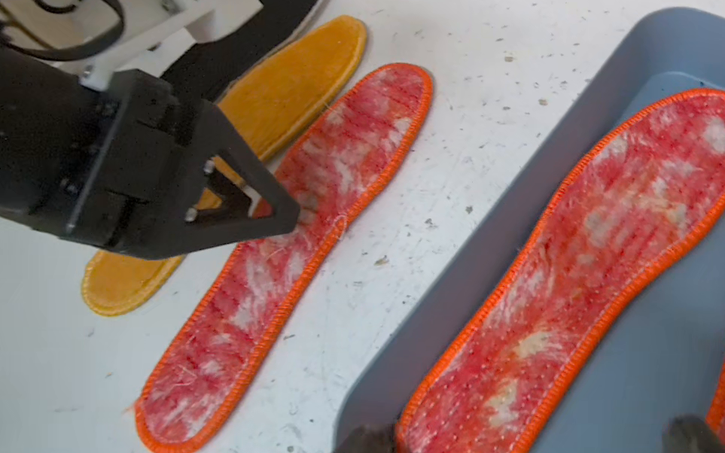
the spot at pixel (96, 114) depth estimate (millimeters) = 251
distance from camera to the spot at pixel (136, 38) (millimeters) = 280
distance from the spot at pixel (96, 114) to the spot at pixel (188, 356) (millimeters) = 127
the spot at pixel (519, 361) distance to camera (millimeters) = 222
